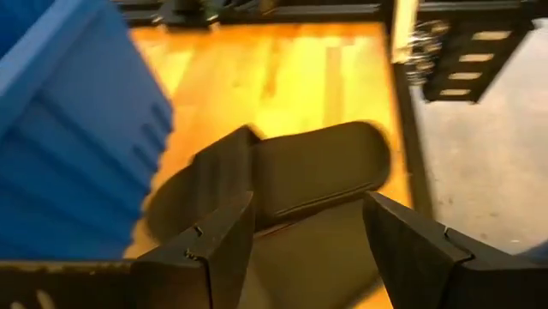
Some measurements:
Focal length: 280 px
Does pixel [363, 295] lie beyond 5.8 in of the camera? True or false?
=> True
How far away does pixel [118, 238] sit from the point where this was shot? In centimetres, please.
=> About 27.3 cm.
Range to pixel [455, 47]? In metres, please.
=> Pixel [455, 47] sits about 0.517 m away.
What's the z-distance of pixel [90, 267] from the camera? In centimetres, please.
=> It's roughly 3.4 cm from the lens.
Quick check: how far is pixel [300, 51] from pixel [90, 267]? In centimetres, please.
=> Around 45.6 cm, point to point.
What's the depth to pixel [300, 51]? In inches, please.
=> Somewhere near 17.6 in.
